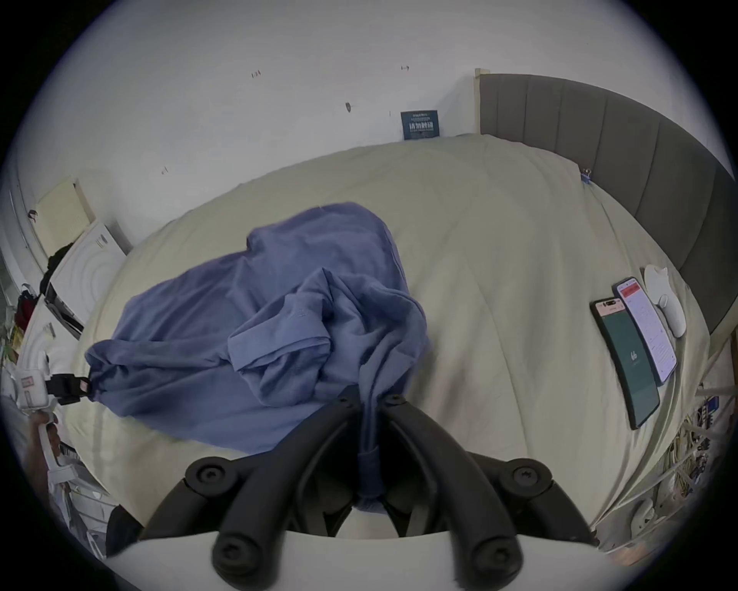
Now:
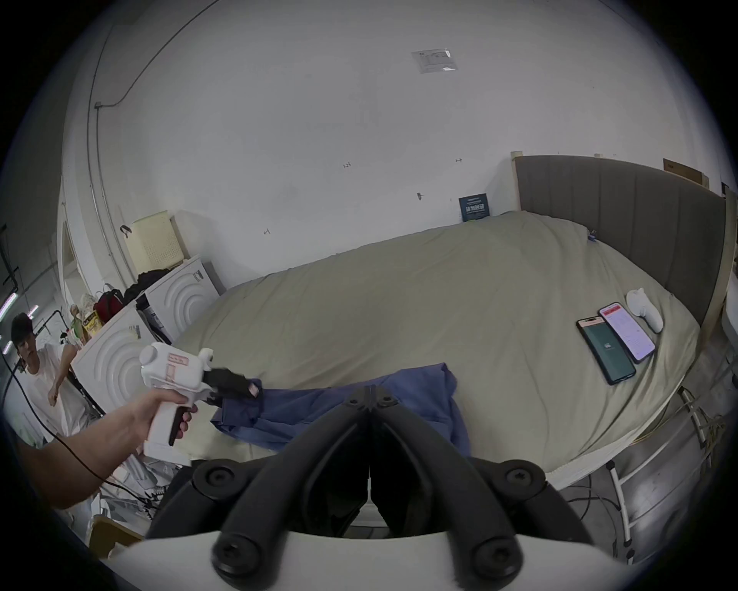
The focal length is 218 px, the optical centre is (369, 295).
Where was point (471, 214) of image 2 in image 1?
[415, 132]
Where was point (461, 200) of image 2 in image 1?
[404, 114]
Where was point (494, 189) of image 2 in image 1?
[448, 107]
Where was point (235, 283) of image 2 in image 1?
[140, 238]
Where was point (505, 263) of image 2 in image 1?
[464, 187]
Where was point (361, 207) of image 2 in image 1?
[272, 124]
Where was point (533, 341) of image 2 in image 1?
[527, 342]
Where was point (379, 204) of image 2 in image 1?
[295, 118]
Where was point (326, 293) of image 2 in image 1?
[204, 240]
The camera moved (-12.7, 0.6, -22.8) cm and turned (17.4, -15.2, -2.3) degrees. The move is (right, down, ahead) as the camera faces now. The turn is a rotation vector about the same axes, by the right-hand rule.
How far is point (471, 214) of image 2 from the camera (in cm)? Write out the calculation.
In image 1: (415, 132)
Lens distortion: too large to triangulate
Depth ≈ 114.2 cm
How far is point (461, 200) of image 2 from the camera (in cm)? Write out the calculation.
In image 1: (404, 114)
Lens distortion: too large to triangulate
Depth ≈ 111.0 cm
